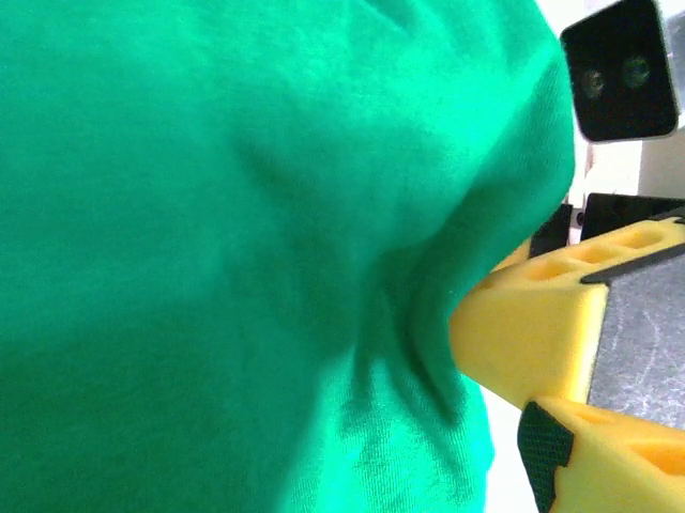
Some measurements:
<question>Depth of the green cloth at (246,246) from the viewer? Tell me briefly.</question>
<answer>Somewhere near 103 millimeters.</answer>
<question>Determine the distance from the spot at (79,195) to the green cloth at (246,246). Tell me briefly.</question>
<answer>They're about 37 millimeters apart.</answer>
<question>From the camera, how far is the spot at (317,121)? Tell me briefly.</question>
<answer>105 millimeters.</answer>
<question>distance the spot at (655,385) and the spot at (317,121)
Tell me briefly.</question>
<answer>I'd say 96 millimeters.</answer>
<question>Has the spot at (341,378) got more than 260 millimeters of space between it and the camera?</question>
<answer>no</answer>
<question>If I drew a straight line from the spot at (650,302) to the spot at (341,378), how long would it be? Tell me briefly.</question>
<answer>My estimate is 71 millimeters.</answer>
<question>Find the depth of the spot at (660,379). Tell me briefly.</question>
<answer>The depth is 87 millimeters.</answer>
